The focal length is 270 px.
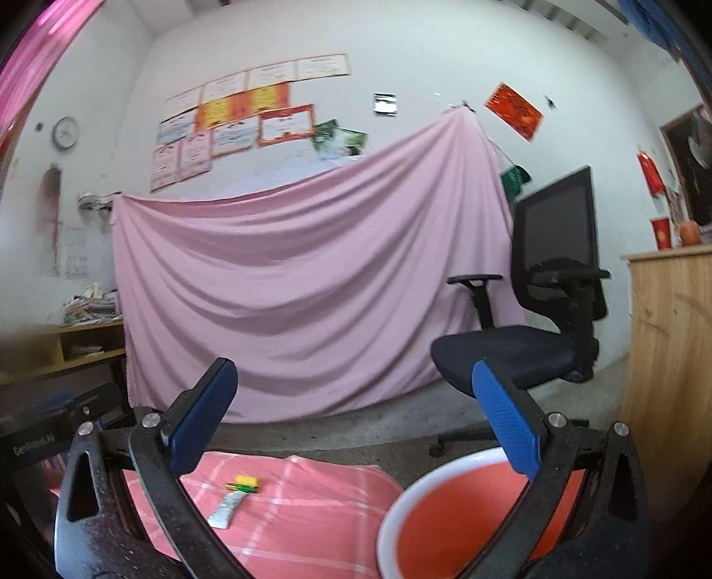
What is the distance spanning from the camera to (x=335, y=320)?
1.016m

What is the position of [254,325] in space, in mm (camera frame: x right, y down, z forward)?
(-374, 159, 1005)

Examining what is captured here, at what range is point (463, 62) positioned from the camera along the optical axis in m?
1.102

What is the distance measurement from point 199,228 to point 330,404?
0.892 m

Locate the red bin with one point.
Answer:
(445,526)

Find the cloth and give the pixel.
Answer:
(303, 526)

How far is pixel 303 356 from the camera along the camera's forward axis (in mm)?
1002

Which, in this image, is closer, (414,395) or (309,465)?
(309,465)

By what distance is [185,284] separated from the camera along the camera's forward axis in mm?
992

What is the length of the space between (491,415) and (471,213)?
108.2 centimetres

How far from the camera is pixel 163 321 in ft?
3.205

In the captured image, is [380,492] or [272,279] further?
[272,279]

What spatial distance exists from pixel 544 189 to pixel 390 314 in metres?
0.738

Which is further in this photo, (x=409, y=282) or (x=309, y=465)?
(x=409, y=282)

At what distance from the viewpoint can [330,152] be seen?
1.093m

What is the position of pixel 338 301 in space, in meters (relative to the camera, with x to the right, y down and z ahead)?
(-0.046, 0.065, 1.020)

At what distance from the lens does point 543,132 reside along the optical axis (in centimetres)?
108.8

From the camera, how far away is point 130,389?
0.852 metres

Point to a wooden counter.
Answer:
(668, 356)

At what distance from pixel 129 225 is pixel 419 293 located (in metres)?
1.371
